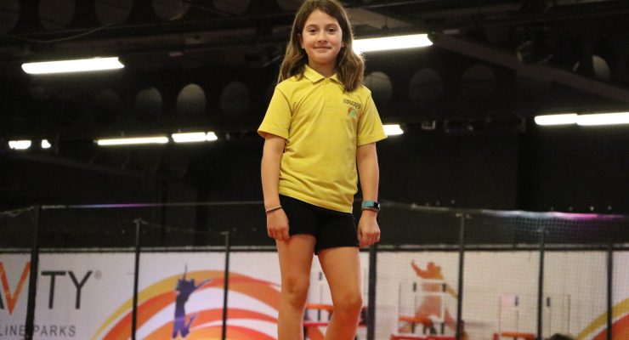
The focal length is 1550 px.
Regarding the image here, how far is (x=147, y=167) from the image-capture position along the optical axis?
30803 mm

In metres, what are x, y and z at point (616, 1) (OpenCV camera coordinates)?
(3.33, -1.86, 17.06)

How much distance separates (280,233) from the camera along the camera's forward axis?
4.92 meters

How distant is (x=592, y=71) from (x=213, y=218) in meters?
12.5

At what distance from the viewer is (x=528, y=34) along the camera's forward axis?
60.0 ft

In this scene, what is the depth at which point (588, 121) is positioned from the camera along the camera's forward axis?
77.6 ft

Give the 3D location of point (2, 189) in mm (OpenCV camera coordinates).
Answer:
(-6319, 387, 31269)

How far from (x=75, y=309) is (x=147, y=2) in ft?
13.0

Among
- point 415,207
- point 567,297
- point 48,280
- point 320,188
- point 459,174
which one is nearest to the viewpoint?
point 320,188

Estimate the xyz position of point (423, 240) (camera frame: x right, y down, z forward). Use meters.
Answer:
(1.52, 0.99, 21.54)

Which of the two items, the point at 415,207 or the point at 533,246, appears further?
the point at 533,246

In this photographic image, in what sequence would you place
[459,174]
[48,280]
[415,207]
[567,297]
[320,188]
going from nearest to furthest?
[320,188], [415,207], [567,297], [48,280], [459,174]

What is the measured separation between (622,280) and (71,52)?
9010 millimetres

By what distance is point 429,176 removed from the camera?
1101 inches

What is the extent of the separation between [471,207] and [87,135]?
6744 millimetres

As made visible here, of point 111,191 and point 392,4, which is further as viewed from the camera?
point 111,191

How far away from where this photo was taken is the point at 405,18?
18.9 metres

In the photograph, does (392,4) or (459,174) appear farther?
(459,174)

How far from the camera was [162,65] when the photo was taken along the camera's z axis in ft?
89.3

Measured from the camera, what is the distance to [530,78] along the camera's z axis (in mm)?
20880

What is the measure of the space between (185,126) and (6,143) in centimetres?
526

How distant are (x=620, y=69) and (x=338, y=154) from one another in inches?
588

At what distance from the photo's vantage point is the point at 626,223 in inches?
782
